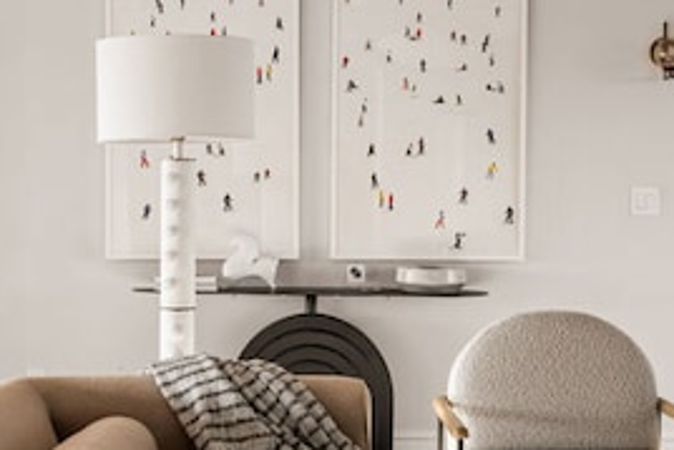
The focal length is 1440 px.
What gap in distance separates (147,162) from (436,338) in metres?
1.49

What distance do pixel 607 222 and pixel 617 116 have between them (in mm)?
465

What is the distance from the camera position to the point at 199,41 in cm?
405

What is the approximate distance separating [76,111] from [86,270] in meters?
0.70

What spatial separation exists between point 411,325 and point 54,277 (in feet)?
5.22

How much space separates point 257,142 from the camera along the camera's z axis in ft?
20.7

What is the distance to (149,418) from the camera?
359cm

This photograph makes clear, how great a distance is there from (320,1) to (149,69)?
238 cm

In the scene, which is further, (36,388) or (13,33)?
(13,33)

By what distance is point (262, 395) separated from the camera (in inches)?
141

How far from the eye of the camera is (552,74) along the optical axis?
20.8 ft

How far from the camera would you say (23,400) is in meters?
3.39

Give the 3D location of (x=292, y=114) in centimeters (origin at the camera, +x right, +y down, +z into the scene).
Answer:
(-19, -48, 629)

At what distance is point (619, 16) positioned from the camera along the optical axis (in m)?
6.32

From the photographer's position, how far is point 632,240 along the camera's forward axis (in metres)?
6.36

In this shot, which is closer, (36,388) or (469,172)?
(36,388)

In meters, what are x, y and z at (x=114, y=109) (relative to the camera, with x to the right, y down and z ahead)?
(-0.63, -0.33, 4.11)

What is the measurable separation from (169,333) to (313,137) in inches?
87.4

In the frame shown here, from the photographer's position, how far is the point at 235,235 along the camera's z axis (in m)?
6.28

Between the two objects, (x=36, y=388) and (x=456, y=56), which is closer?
(x=36, y=388)

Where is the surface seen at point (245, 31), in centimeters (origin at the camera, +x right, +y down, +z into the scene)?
(-40, -85, 629)
